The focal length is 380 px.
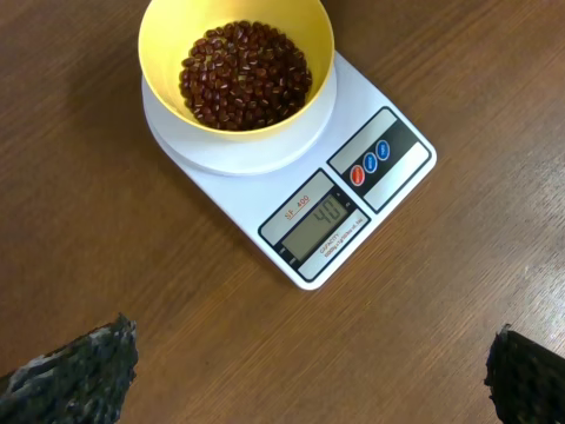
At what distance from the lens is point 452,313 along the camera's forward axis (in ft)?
0.944

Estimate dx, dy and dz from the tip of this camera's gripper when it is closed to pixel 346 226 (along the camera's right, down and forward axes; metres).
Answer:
(0.040, -0.023, 0.191)

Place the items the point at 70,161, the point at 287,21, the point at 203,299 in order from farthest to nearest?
the point at 70,161
the point at 203,299
the point at 287,21

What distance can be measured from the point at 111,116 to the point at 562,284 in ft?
1.288

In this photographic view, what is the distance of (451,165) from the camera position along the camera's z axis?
30.9cm

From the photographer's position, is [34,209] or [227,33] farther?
[34,209]

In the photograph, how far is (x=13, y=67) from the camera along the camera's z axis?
334 millimetres

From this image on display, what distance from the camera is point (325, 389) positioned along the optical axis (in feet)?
0.923

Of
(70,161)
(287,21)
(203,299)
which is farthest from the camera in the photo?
(70,161)

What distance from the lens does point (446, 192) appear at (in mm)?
305

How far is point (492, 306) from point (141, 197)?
0.290 m

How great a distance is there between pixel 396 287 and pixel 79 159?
27.0 cm

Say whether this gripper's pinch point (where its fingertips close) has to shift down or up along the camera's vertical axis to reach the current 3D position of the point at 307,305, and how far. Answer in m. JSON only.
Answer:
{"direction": "down", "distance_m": 0.038}

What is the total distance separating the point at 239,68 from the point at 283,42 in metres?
0.038

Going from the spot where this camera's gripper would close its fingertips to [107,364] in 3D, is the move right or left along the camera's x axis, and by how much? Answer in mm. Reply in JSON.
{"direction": "left", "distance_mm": 46}

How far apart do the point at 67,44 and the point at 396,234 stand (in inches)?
12.46

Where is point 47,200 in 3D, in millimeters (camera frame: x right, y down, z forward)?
(-181, -9, 313)

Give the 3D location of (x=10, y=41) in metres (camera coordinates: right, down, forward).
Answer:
(-0.226, -0.142, 0.338)

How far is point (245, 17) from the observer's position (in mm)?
284

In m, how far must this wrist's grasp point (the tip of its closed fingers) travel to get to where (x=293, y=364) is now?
0.206

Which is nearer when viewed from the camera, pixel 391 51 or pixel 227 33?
pixel 227 33

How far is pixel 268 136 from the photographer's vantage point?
256mm

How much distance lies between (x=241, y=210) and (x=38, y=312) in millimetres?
169

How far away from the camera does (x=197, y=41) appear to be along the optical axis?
0.928 feet

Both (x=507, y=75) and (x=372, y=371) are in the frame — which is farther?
(x=507, y=75)

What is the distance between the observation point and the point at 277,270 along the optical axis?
11.72 inches

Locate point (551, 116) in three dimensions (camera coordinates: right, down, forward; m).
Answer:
(0.237, -0.085, 0.314)
